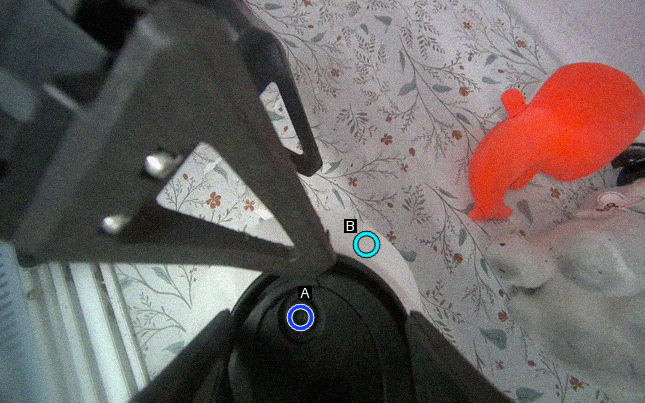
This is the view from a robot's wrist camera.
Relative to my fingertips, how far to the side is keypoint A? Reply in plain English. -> It's 0.8 centimeters left.
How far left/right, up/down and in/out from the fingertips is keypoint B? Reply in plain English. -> 2.2 centimeters right, 1.8 centimeters up and 2.9 centimeters forward in the gripper frame.
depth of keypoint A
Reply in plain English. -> 8.7 centimeters, roughly.
